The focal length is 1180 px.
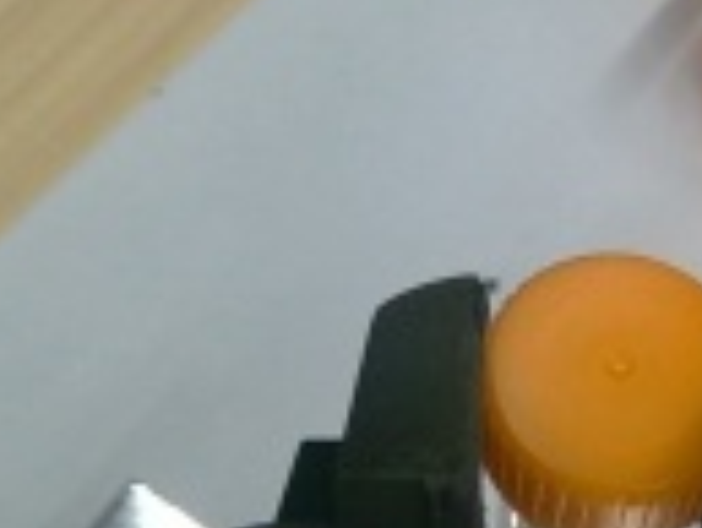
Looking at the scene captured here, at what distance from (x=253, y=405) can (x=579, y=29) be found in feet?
0.534

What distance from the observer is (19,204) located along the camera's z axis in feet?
1.247

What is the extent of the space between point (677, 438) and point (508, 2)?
31.7 centimetres

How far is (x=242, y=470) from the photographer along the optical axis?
31.4 cm

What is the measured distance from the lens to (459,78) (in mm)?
372

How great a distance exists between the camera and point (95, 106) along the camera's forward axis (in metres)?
0.397

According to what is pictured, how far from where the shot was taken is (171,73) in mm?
376

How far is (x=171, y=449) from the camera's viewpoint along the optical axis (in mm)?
318

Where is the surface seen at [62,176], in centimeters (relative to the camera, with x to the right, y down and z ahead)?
(-8.3, -2.6, 36.0)

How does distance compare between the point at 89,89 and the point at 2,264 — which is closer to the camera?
the point at 2,264

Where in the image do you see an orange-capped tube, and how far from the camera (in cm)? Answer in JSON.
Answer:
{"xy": [606, 405], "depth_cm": 8.8}

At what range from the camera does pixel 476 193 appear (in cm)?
35.2

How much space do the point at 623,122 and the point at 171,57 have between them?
152 millimetres

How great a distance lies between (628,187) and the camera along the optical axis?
0.351 metres

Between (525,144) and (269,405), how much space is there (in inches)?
4.43

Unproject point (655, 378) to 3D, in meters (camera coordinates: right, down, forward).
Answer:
(0.024, 0.009, 0.089)
